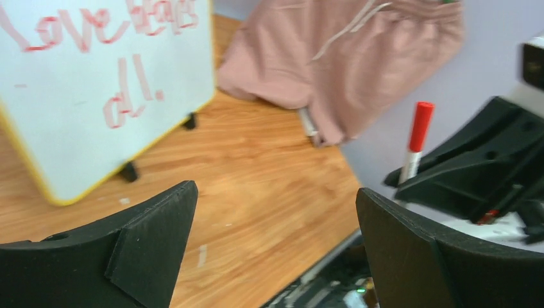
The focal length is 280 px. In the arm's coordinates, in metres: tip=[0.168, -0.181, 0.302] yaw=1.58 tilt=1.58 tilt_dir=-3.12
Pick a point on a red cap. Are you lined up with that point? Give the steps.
Red cap: pixel (425, 107)
Where the gripper would land, going straight down: (133, 298)
Offset right in the image ≈ 0.079 m
Offset up in the image ≈ 0.067 m
Image right, in the arm's axes = (cos(yaw), sin(yaw)) = (cos(1.58), sin(1.58)) = (-0.009, 1.000)
Image up, in the arm's axes = (-sin(yaw), cos(yaw)) = (-1.000, -0.009)
Move = offset right × image right + offset up × image up = 0.079 × (-0.009, 1.000) + 0.067 × (-1.000, -0.009) = (-0.068, 0.078) m
New position = tip + move = (0.168, -0.181) + (-0.068, 0.078) = (0.100, -0.103) m
Length of the move = √((-0.068)² + 0.078²) = 0.103 m
Lined up (within 0.02 m)? 0.103 ≥ 0.02, so no
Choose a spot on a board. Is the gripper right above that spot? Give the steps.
Board: pixel (108, 79)
Where the gripper would land, going straight down: (133, 298)
Offset right in the image ≈ -0.128 m
Offset up in the image ≈ 0.193 m
Image right, in the arm's axes = (cos(yaw), sin(yaw)) = (cos(1.58), sin(1.58)) = (-0.009, 1.000)
Image up, in the arm's axes = (-sin(yaw), cos(yaw)) = (-1.000, -0.009)
Move = offset right × image right + offset up × image up = -0.128 × (-0.009, 1.000) + 0.193 × (-1.000, -0.009) = (-0.192, -0.130) m
New position = tip + move = (0.168, -0.181) + (-0.192, -0.130) = (-0.024, -0.311) m
Length of the move = √((-0.192)² + (-0.130)²) = 0.232 m
Lined up (within 0.02 m)? 0.232 ≥ 0.02, so no
